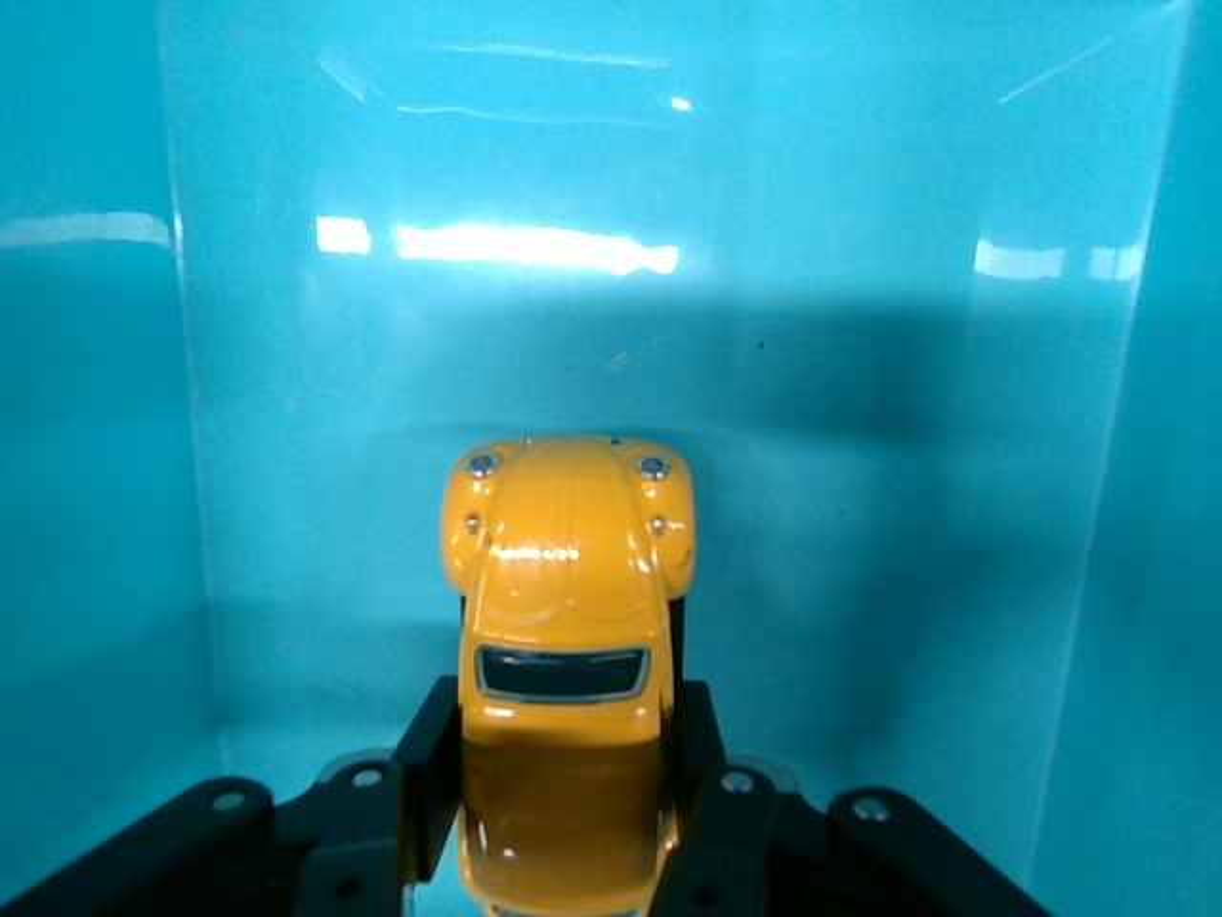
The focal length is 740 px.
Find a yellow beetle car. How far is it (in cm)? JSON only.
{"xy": [566, 530], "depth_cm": 13.1}
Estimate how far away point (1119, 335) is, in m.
0.17
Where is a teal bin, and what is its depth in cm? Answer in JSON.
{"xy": [881, 256], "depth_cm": 16.6}
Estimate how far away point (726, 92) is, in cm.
16.0
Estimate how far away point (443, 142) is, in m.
0.16
